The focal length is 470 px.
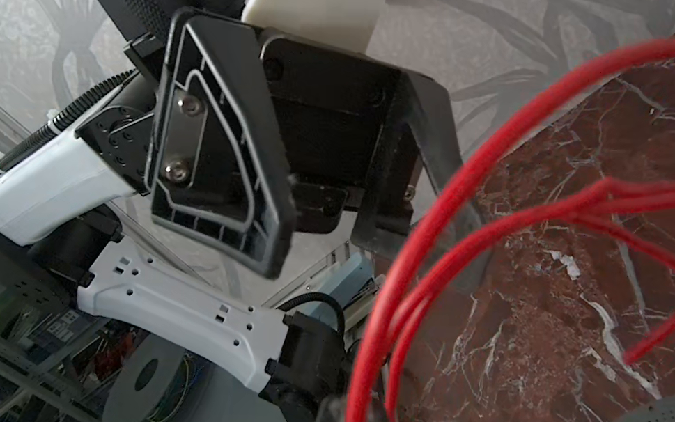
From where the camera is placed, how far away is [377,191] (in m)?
0.18

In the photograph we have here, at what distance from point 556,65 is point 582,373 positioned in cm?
43.8

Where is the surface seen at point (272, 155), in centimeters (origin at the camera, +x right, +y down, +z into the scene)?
(-1.5, -1.3, 11.2)

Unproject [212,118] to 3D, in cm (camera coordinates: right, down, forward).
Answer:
(-3.9, -2.8, 14.5)

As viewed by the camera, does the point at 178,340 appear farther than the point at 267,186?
Yes

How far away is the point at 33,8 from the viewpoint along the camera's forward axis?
62.4cm

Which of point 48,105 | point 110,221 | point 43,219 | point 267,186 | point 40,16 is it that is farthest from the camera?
point 48,105

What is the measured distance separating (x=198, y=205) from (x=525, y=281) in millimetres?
467

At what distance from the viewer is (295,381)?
470 millimetres

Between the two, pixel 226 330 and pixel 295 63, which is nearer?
pixel 295 63

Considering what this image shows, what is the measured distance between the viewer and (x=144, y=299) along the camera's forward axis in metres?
0.46

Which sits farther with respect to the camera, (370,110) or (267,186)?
(370,110)

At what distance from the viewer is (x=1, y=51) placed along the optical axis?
653 millimetres

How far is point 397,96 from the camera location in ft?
0.58

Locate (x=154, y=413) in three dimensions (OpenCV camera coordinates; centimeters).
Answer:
(-32.1, 32.5, 88.4)

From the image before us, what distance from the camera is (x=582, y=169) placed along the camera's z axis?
569 millimetres

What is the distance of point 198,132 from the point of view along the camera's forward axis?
0.15 meters

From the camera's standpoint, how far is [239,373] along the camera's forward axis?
0.47 meters

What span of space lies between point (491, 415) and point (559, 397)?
6.7cm

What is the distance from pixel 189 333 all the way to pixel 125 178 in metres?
0.21

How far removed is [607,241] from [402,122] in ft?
1.35

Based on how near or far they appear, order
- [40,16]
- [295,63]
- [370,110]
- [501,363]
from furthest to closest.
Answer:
[40,16] → [501,363] → [370,110] → [295,63]

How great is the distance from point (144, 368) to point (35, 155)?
65.8cm
